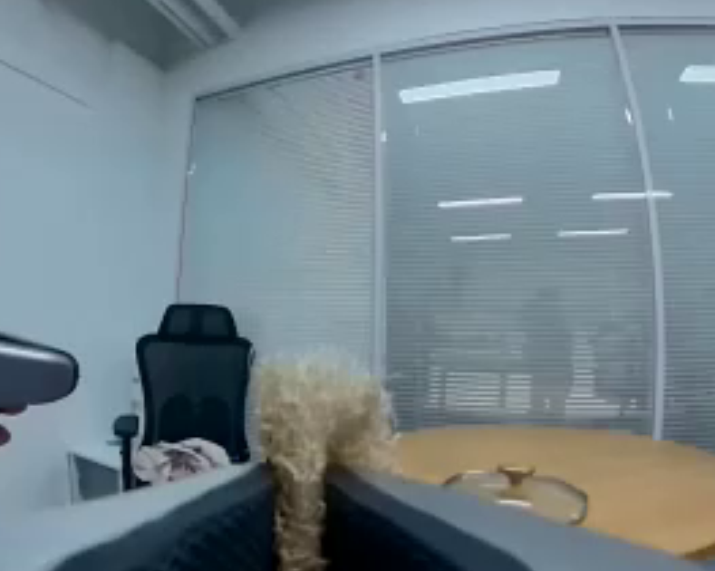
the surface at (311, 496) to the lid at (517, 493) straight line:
0.9 metres
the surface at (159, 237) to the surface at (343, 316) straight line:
1.2 metres
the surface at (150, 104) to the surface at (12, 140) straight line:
1.0 metres
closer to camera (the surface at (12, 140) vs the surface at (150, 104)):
the surface at (12, 140)
